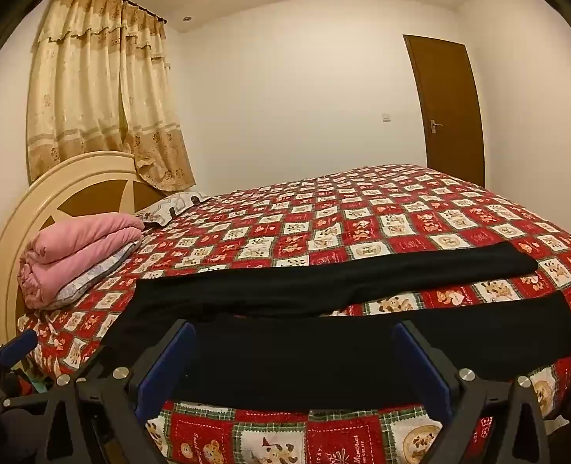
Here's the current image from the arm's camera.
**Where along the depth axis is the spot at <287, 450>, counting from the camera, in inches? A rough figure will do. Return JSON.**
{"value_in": 7}

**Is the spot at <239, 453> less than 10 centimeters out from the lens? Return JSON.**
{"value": false}

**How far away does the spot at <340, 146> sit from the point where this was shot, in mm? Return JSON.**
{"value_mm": 2321}

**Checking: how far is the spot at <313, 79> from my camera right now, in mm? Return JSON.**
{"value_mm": 2108}

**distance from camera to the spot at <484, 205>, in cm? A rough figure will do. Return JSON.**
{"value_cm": 58}

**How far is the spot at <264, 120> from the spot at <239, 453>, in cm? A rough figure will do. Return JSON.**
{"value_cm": 254}

